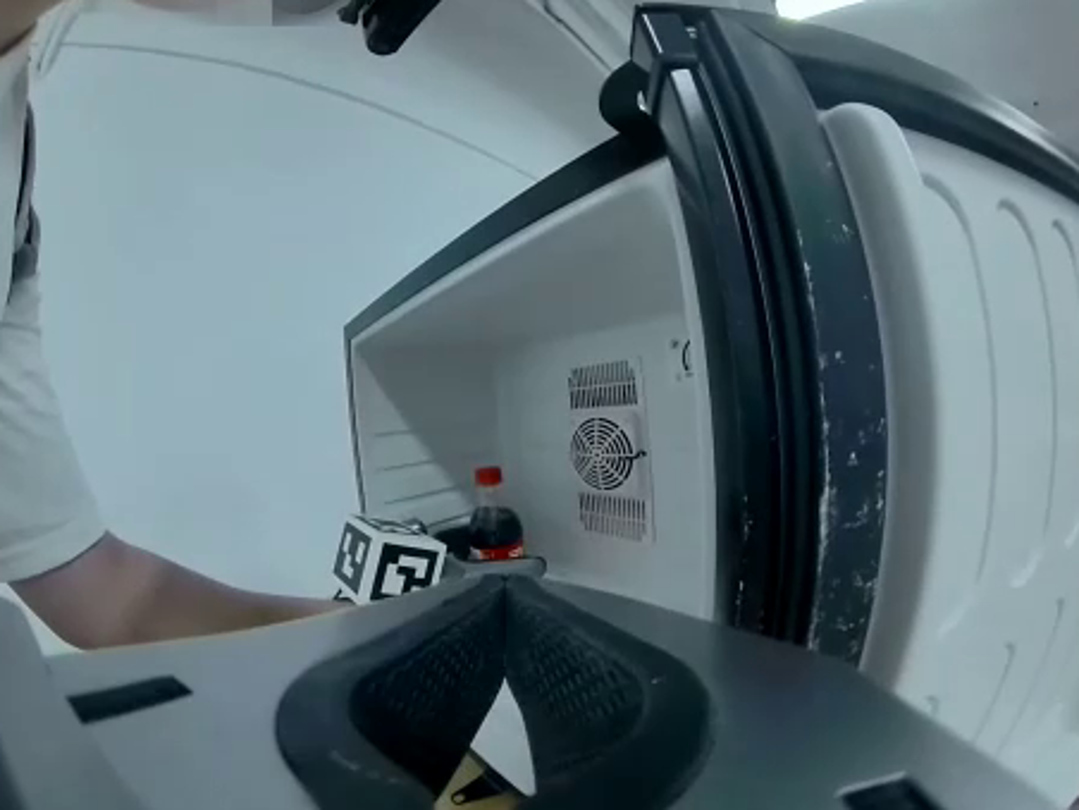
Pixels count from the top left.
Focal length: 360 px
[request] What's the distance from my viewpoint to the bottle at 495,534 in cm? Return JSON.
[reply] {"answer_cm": 36.3}
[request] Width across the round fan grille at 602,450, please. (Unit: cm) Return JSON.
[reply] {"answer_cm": 8.2}
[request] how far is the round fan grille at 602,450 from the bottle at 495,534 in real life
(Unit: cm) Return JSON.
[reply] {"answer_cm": 15.0}
